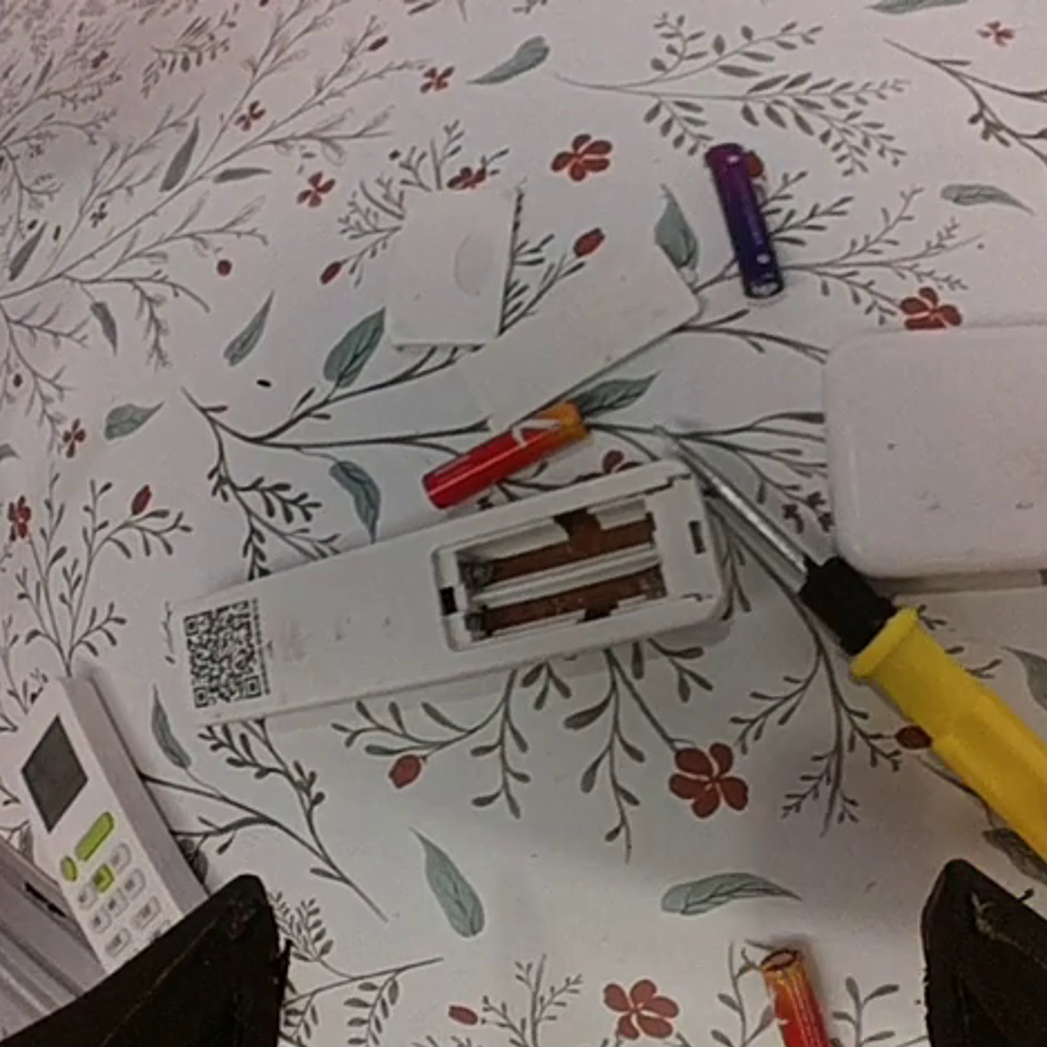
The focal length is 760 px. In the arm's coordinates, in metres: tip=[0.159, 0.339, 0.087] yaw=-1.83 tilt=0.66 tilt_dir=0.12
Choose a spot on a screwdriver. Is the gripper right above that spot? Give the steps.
Screwdriver: pixel (981, 737)
Spot straight below the gripper: (692, 809)
Gap right in the picture ≈ 0.063 m
Gap up in the picture ≈ 0.016 m
Picture right, in the arm's axes = (cos(yaw), sin(yaw)) = (cos(-1.83), sin(-1.83)) = (-0.256, -0.967)
Picture up, in the arm's axes = (-sin(yaw), cos(yaw)) = (0.967, -0.256)
Move = gap right × picture right + gap up × picture up = 0.063 × (-0.256, -0.967) + 0.016 × (0.967, -0.256) = (-0.001, -0.065) m
Goal = tip + move = (0.159, 0.339) + (-0.001, -0.065) = (0.158, 0.274) m
Distance to move = √((-0.001)² + (-0.065)²) = 0.065 m
Lined up (within 0.02 m)? 0.065 ≥ 0.02, so no
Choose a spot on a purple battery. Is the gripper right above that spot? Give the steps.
Purple battery: pixel (728, 161)
Spot straight below the gripper: (692, 809)
Gap right in the picture ≈ 0.020 m
Gap up in the picture ≈ 0.160 m
Picture right, in the arm's axes = (cos(yaw), sin(yaw)) = (cos(-1.83), sin(-1.83)) = (-0.256, -0.967)
Picture up, in the arm's axes = (-sin(yaw), cos(yaw)) = (0.967, -0.256)
Move = gap right × picture right + gap up × picture up = 0.020 × (-0.256, -0.967) + 0.160 × (0.967, -0.256) = (0.150, -0.060) m
Goal = tip + move = (0.159, 0.339) + (0.150, -0.060) = (0.309, 0.279) m
Distance to move = √(0.150² + (-0.060)²) = 0.162 m
Lined up (within 0.02 m)? 0.162 ≥ 0.02, so no
